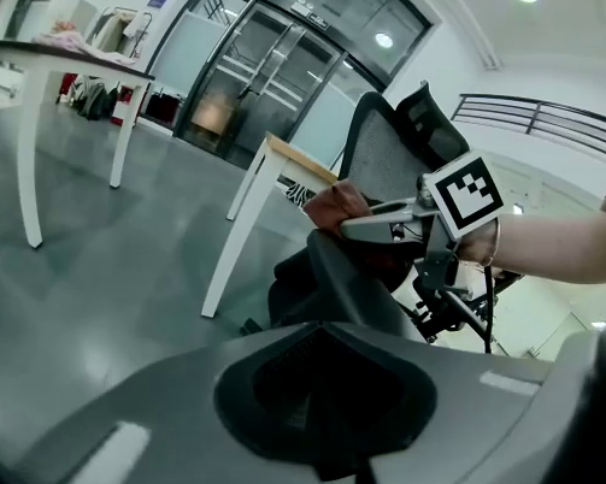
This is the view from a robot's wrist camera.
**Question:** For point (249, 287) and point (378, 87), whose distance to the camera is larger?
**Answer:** point (378, 87)

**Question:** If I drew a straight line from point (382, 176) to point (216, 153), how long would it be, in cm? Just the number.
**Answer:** 281

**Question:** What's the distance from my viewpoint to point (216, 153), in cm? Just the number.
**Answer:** 249

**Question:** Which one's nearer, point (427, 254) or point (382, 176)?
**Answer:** point (427, 254)

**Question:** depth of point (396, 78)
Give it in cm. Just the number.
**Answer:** 213

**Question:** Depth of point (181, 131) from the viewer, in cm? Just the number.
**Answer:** 219

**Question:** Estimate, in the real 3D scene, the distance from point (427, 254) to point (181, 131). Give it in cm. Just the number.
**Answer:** 324

